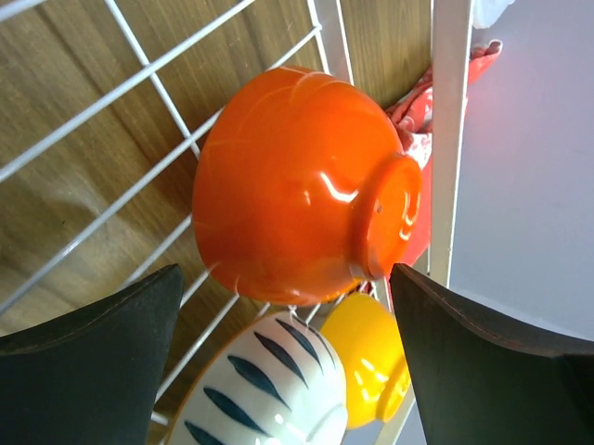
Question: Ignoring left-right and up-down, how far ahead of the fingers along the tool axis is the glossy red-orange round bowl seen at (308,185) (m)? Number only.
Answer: 0.008

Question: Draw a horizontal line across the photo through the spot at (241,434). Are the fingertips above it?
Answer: yes

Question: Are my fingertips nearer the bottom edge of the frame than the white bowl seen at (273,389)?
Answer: no

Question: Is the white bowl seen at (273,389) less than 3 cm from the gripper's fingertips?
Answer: no

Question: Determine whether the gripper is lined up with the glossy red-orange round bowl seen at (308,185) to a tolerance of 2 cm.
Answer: no

